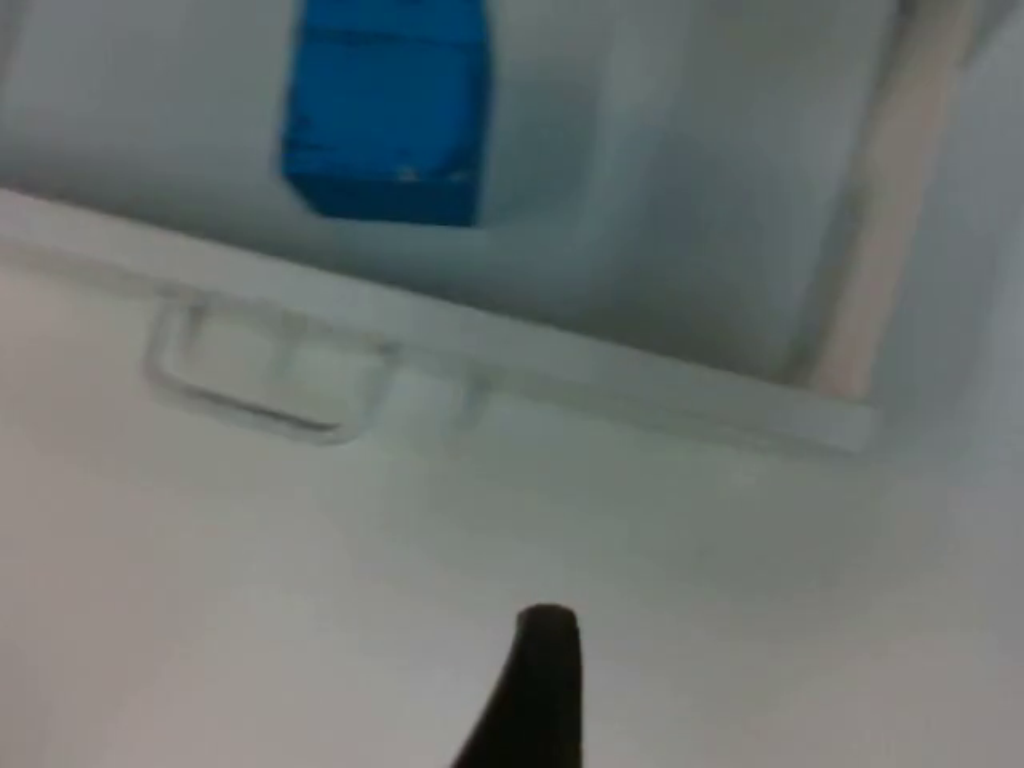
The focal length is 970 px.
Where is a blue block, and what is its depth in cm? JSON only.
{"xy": [388, 109], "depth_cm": 25.7}
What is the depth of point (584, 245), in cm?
31.6
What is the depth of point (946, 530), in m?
0.30
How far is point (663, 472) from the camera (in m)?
0.30
